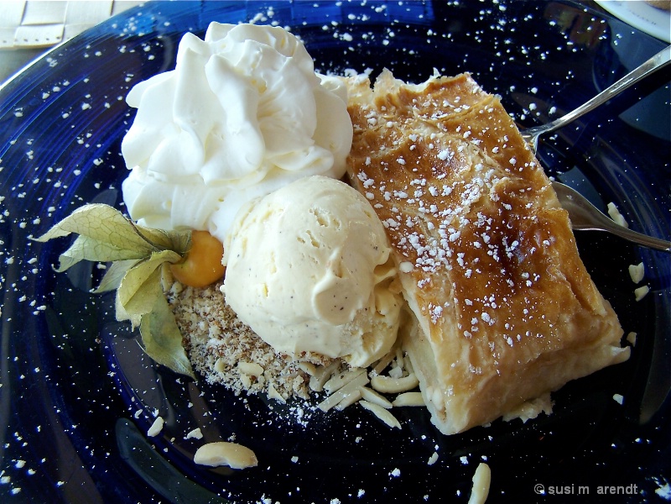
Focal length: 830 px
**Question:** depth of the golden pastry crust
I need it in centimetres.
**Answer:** About 23.7 centimetres

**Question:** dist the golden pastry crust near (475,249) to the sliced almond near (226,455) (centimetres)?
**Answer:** About 9.1 centimetres

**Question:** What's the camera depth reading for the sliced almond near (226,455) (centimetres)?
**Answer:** About 23.2 centimetres

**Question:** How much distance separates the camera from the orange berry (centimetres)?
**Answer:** About 25.5 centimetres

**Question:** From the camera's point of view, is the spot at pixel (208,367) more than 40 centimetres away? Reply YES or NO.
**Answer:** NO

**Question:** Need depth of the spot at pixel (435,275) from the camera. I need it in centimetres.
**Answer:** About 23.2 centimetres

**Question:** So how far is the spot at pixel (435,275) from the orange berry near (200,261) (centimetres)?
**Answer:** About 7.3 centimetres

